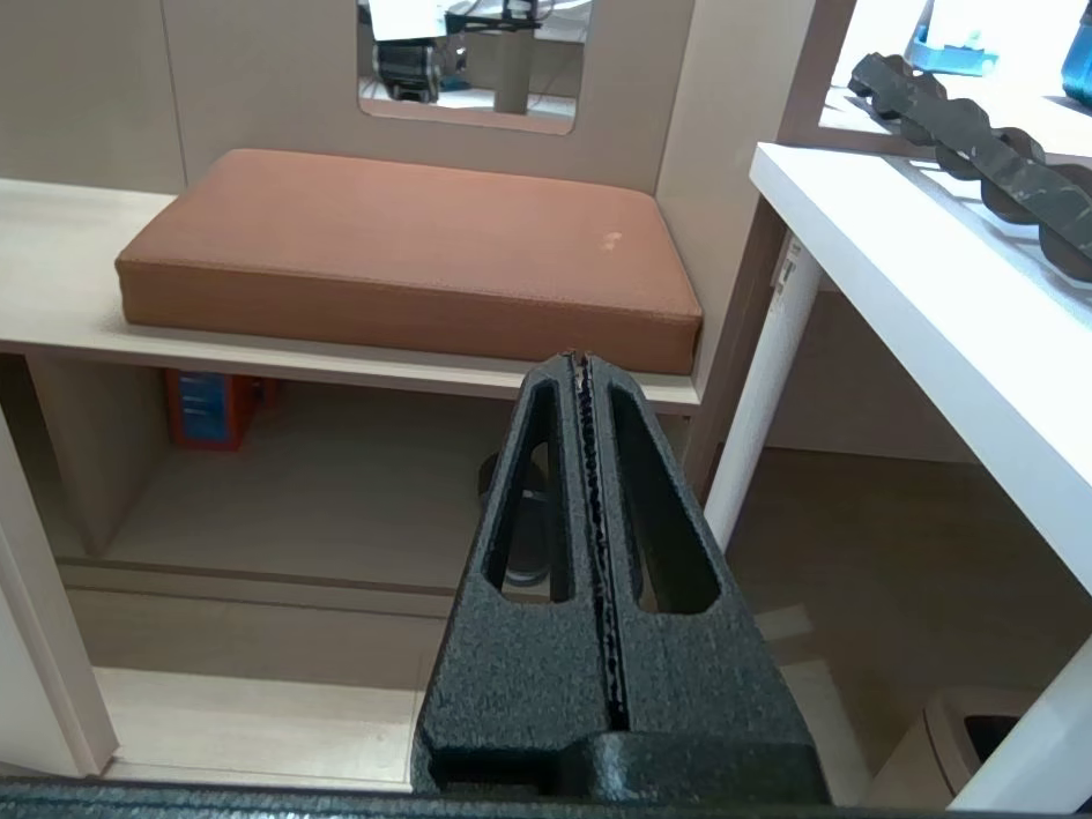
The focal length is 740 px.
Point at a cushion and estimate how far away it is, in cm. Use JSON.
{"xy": [409, 247], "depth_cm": 91.1}
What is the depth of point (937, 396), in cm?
38.7
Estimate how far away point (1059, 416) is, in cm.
32.6
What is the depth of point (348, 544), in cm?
110.8
